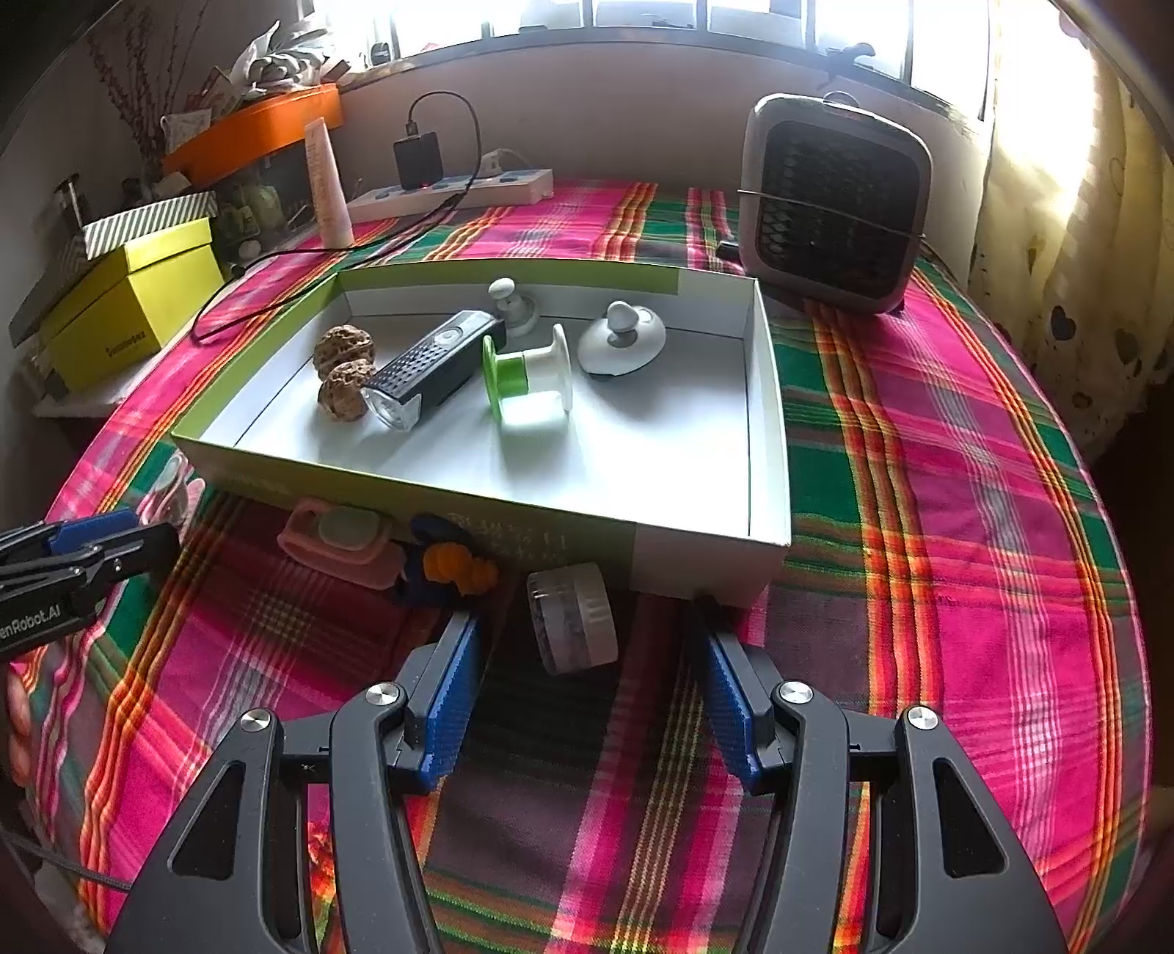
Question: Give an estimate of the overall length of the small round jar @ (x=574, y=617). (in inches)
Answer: Roughly 1.0 in.

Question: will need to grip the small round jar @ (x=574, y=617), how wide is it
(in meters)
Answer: Roughly 0.018 m.

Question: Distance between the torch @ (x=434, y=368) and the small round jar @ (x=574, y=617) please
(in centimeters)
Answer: Roughly 11.7 cm.

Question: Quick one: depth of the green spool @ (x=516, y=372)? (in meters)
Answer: Roughly 0.160 m.

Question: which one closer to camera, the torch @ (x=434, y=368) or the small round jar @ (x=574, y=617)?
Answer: The small round jar.

